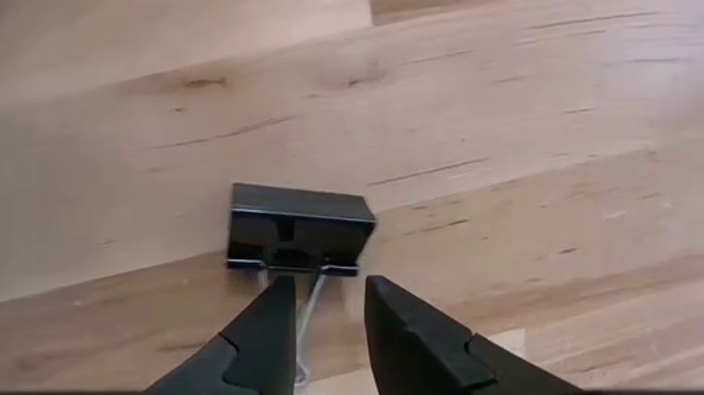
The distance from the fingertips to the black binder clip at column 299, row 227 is 1.9 centimetres.
